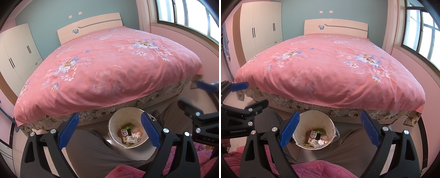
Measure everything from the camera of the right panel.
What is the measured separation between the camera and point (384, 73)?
15.95 inches

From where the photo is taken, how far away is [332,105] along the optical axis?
0.41 metres

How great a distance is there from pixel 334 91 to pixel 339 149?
0.24 m

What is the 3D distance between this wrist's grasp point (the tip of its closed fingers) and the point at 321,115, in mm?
415

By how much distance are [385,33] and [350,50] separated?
1996 millimetres

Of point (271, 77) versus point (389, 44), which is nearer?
point (271, 77)

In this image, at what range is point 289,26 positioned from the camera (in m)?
1.90

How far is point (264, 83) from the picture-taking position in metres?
0.40

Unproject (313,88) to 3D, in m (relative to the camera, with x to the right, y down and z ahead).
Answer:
(-0.075, -0.004, 0.388)

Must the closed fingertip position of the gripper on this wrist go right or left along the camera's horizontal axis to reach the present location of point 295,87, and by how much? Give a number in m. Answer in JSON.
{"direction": "left", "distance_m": 0.168}

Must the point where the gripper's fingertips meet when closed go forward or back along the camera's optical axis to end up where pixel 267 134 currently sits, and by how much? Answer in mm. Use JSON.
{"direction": "back", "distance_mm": 73}

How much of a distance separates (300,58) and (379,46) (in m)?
2.41

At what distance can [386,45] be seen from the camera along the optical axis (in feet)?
5.17

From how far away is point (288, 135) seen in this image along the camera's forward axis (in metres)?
0.07

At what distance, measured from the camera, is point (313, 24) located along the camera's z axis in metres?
1.78

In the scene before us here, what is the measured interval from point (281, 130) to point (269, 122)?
0.31m

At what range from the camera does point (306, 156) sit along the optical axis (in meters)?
0.49

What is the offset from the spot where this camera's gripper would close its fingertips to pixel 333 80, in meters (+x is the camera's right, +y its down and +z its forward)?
(0.017, -0.075, 0.238)

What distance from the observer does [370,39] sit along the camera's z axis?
184.5 cm

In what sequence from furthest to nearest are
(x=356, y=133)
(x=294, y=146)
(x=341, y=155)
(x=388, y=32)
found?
(x=388, y=32) > (x=294, y=146) > (x=356, y=133) > (x=341, y=155)

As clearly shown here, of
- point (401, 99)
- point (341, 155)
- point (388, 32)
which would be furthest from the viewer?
point (388, 32)

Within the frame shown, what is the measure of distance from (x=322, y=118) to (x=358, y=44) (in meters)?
0.97

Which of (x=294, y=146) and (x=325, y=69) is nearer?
(x=325, y=69)

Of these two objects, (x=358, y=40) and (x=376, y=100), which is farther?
(x=358, y=40)

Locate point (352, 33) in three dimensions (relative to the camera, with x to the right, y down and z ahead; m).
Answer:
(0.602, -1.522, 1.823)

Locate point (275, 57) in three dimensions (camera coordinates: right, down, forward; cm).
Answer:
(-44.8, -26.4, 54.9)

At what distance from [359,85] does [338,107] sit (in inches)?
5.87
